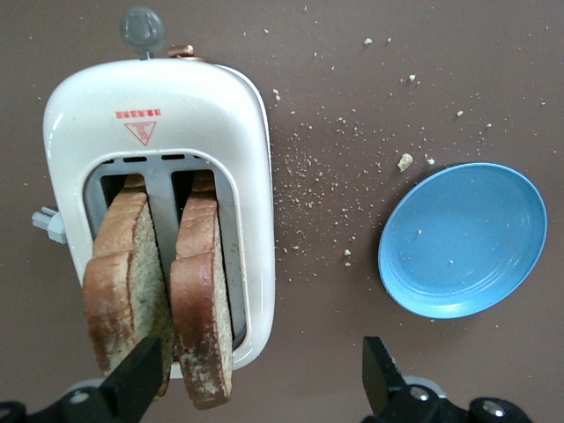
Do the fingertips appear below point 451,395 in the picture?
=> no
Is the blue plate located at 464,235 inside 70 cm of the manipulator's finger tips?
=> yes
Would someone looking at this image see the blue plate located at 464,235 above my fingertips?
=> yes
